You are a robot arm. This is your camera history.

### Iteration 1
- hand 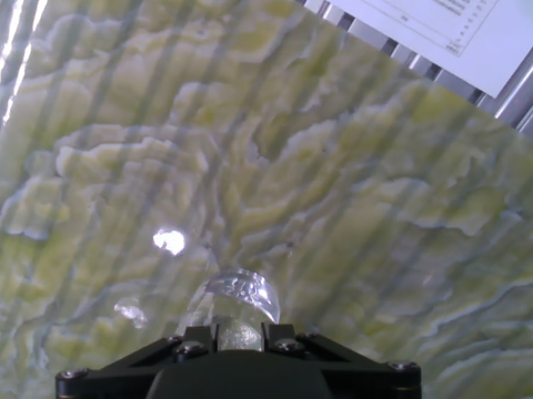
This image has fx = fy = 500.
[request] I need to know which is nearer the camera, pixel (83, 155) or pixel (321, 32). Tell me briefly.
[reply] Closer: pixel (321, 32)
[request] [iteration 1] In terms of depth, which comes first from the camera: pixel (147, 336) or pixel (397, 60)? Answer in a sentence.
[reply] Pixel (397, 60) is closer.

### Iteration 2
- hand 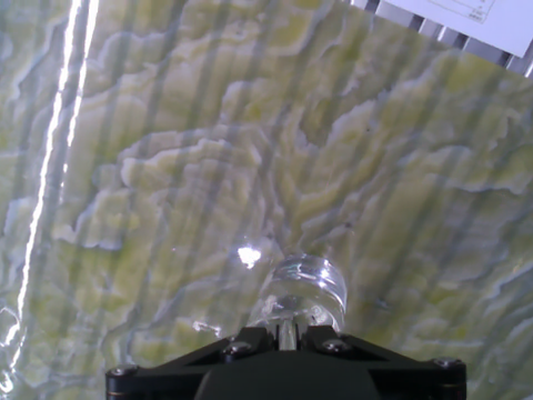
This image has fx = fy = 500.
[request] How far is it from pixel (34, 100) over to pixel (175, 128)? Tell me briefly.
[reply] About 0.145 m apart.

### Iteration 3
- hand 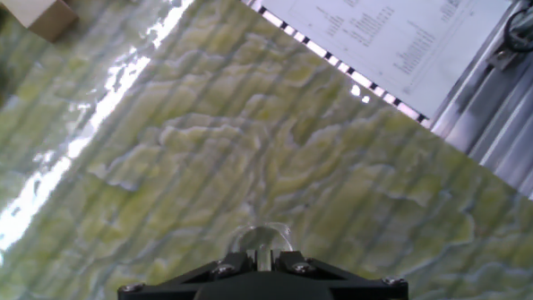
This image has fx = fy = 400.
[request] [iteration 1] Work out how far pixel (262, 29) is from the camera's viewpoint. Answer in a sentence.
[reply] It's roughly 0.404 m from the lens.
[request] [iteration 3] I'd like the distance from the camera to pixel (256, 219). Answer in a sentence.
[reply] Pixel (256, 219) sits about 0.573 m away.
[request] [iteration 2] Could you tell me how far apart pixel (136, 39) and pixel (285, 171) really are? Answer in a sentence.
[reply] My estimate is 0.181 m.
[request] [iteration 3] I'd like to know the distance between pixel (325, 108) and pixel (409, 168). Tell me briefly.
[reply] About 0.144 m.
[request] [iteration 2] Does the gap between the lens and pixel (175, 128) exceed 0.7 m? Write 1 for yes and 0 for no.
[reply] 0
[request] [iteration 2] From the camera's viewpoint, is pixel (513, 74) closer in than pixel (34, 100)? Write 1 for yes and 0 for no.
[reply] 1
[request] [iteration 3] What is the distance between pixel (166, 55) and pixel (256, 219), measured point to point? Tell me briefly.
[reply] 0.277 m
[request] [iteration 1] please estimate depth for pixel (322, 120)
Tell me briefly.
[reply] About 0.424 m.
